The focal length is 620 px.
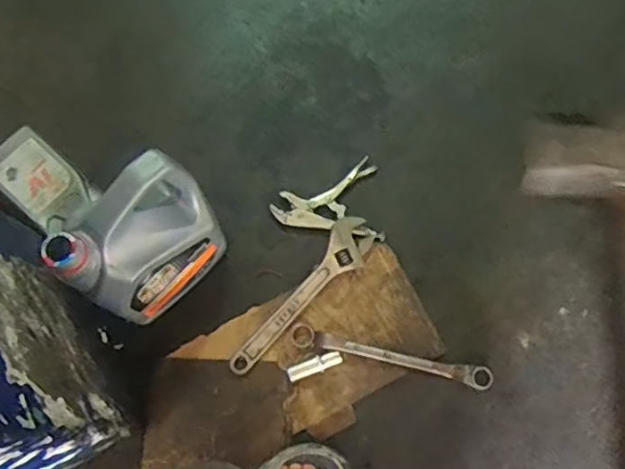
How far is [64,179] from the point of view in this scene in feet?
3.097

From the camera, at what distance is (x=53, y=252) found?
2.242ft

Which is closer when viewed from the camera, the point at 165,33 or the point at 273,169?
the point at 273,169

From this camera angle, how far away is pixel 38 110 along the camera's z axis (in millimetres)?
1212

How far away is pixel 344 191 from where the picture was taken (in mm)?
983

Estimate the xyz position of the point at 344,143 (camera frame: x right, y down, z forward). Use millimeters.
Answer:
(52, -147, 1001)

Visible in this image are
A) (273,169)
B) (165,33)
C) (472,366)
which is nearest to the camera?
(472,366)

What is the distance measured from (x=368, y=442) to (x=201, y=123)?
21.98 inches

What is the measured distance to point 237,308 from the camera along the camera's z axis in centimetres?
93.8

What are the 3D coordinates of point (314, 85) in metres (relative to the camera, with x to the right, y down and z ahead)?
(0.003, -0.250, 1.033)

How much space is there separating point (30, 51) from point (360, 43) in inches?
22.99

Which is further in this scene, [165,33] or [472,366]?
[165,33]

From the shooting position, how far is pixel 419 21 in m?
1.044

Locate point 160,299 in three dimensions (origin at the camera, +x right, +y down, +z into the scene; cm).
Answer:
(-21.0, 9.0, 85.9)

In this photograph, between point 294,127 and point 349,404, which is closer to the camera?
point 349,404

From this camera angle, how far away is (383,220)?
1032mm

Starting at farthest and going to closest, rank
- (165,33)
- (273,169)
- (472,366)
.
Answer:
(165,33) → (273,169) → (472,366)

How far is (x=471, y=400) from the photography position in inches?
35.02

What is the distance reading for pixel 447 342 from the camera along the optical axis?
91.6 cm

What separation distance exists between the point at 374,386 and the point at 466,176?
38.9 cm

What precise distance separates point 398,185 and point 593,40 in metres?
0.446

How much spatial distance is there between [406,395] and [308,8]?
643mm

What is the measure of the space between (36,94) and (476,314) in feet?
2.942
